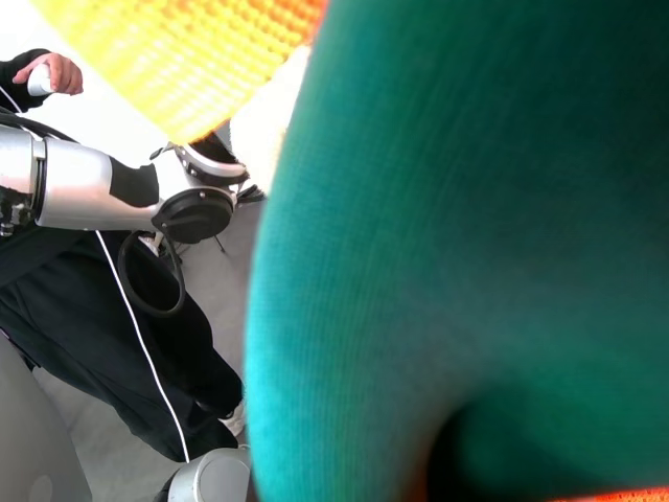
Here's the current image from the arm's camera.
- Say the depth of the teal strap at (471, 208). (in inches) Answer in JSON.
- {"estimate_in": 2.0}
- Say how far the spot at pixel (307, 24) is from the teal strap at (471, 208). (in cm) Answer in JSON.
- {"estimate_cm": 4.8}
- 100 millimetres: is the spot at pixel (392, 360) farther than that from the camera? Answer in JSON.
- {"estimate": false}
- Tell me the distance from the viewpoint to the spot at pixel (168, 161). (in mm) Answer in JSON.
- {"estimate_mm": 360}
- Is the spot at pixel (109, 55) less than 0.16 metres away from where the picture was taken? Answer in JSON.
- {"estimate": true}
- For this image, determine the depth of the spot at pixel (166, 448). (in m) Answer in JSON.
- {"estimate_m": 0.834}
